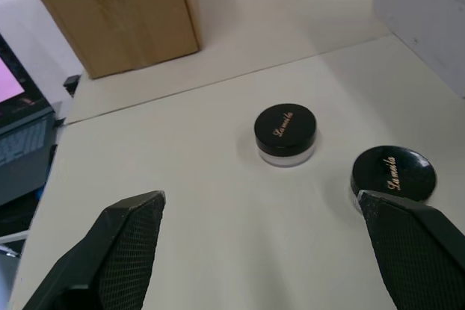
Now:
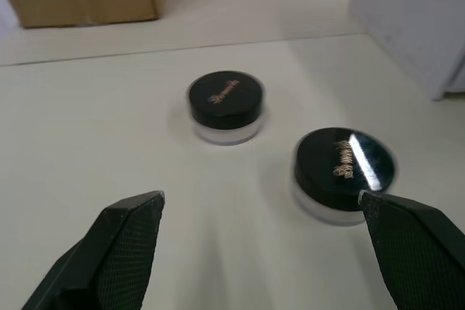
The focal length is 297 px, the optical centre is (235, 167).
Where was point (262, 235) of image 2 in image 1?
[334, 240]
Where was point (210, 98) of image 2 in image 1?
[274, 132]
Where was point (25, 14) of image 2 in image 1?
[92, 67]
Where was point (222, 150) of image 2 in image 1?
[287, 171]
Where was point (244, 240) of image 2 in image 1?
[321, 245]
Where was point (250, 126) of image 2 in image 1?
[308, 150]
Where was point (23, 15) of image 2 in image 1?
[90, 68]
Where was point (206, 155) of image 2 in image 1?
[275, 177]
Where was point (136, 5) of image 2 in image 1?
[181, 43]
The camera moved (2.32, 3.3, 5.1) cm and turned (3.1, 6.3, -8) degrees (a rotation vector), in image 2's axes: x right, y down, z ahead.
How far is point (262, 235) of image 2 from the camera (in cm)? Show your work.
Same point in image 1: (334, 240)
Lens distortion: small
With the camera's turn undone = (334, 240) rotated by (-3.1, -6.3, 8) degrees = (288, 266)
Disparity in y = 266 - 235 = 31 px
Pixels from centre = 266 - 167 = 99 px
Depth = (focal length × move down - pixels from centre × move ahead) / disparity = (297 × 3.3 - 99 × 5.1) / 31 = (980.1 - 504.9) / 31 = 475.2 / 31 = 15.3 cm
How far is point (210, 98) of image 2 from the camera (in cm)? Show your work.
Same point in image 1: (274, 132)
Lens distortion: small
With the camera's turn undone = (274, 132) rotated by (-3.1, -6.3, 8) degrees = (244, 152)
Disparity in y = 152 - 98 = 54 px
Pixels from centre = 152 - 167 = -15 px
Depth = (focal length × move down - pixels from centre × move ahead) / disparity = (297 × 3.3 - (-15) × 5.1) / 54 = (980.1 - (-76.5)) / 54 = 1056.6 / 54 = 19.6 cm
